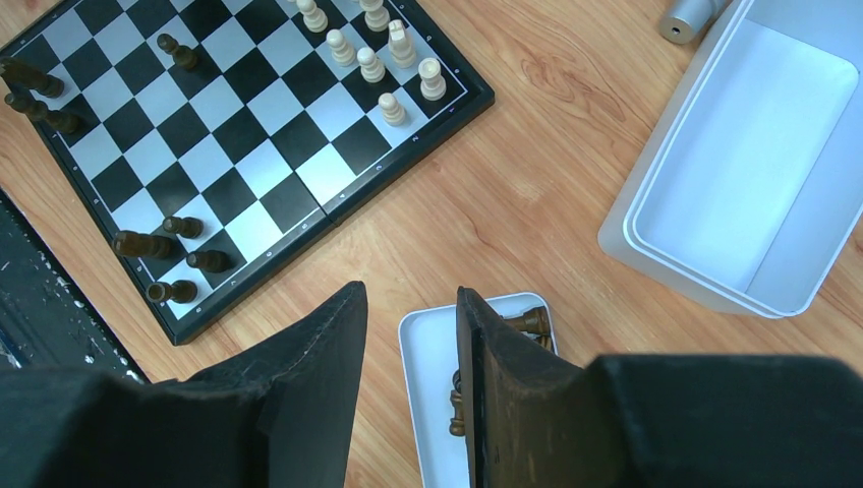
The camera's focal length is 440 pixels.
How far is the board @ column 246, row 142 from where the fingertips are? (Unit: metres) Roughly 0.222 metres
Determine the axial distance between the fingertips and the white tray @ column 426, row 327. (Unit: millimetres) Roughly 66 millimetres
